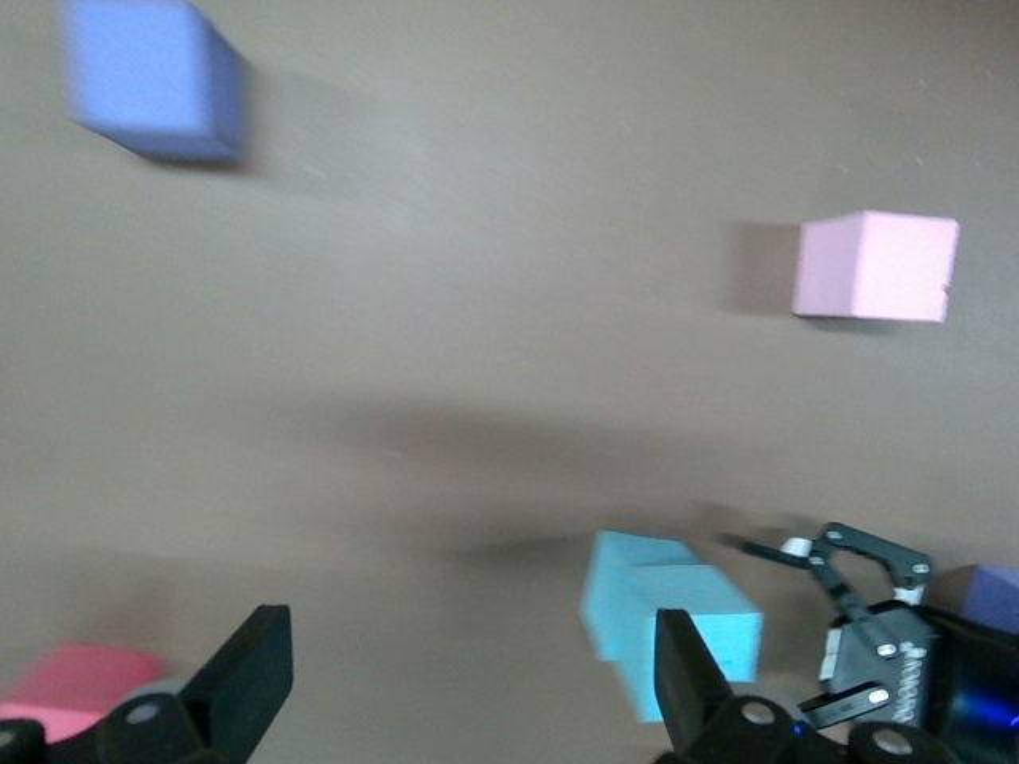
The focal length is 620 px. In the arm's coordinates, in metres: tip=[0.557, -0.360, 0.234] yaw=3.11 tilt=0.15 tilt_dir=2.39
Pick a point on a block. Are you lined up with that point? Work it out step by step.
Block: pixel (871, 263)
Going straight down, the gripper lands at: (455, 416)
Gap right in the image: about 0.238 m
Gap up in the image: about 0.094 m
Image right, in the arm's axes = (cos(yaw), sin(yaw)) = (cos(3.11), sin(3.11)) = (-1.000, 0.032)
Image up, in the arm's axes = (-sin(yaw), cos(yaw)) = (-0.032, -1.000)
Move = gap right * image right + gap up * image up = 0.238 * (-1.000, 0.032) + 0.094 * (-0.032, -1.000) = (-0.241, -0.086) m
Target = tip + move = (0.557, -0.360) + (-0.241, -0.086) = (0.316, -0.446) m
Distance to move = sqrt((-0.241)^2 + (-0.086)^2) = 0.256 m
Lined up (within 0.02 m)? 0.256 >= 0.02, so no
